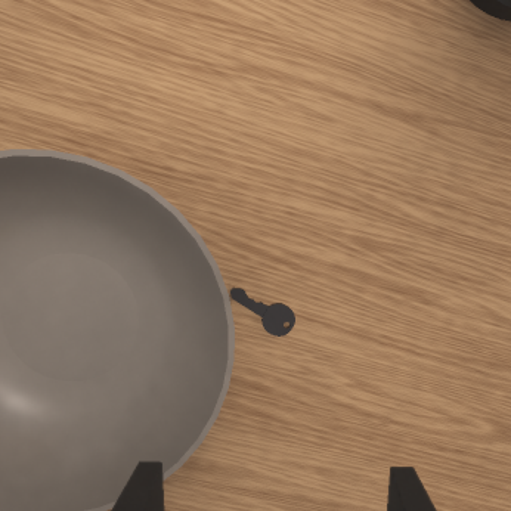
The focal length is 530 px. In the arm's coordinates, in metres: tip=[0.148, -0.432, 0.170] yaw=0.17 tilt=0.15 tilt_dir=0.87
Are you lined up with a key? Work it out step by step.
Key: pixel (268, 313)
Going straight down, the gripper lands at: (245, 330)
Offset right in the picture ≈ 0.014 m
Offset up in the picture ≈ 0.010 m
Picture right, in the arm's axes = (cos(yaw), sin(yaw)) = (cos(0.17), sin(0.17)) = (0.986, 0.169)
Picture up, in the arm's axes = (-sin(yaw), cos(yaw)) = (-0.169, 0.986)
Move = offset right · picture right + offset up · picture up = 0.014 · (0.986, 0.169) + 0.010 · (-0.169, 0.986) = (0.012, 0.012) m
Target = tip + move = (0.148, -0.432) + (0.012, 0.012) = (0.160, -0.420) m
Distance to move = √(0.012² + 0.012²) = 0.017 m
Lined up (within 0.02 m)? 0.017 < 0.02, so yes
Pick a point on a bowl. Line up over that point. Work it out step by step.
Bowl: pixel (33, 333)
Going straight down, the gripper lands at: (245, 330)
Offset right in the picture ≈ -0.120 m
Offset up in the picture ≈ 0.001 m
Picture right, in the arm's axes = (cos(yaw), sin(yaw)) = (cos(0.17), sin(0.17)) = (0.986, 0.169)
Picture up, in the arm's axes = (-sin(yaw), cos(yaw)) = (-0.169, 0.986)
Move = offset right · picture right + offset up · picture up = -0.120 · (0.986, 0.169) + 0.001 · (-0.169, 0.986) = (-0.118, -0.019) m
Target = tip + move = (0.148, -0.432) + (-0.118, -0.019) = (0.030, -0.451) m
Distance to move = √((-0.118)² + (-0.019)²) = 0.120 m
Lined up before moving (within 0.02 m)? 0.120 ≥ 0.02, so no
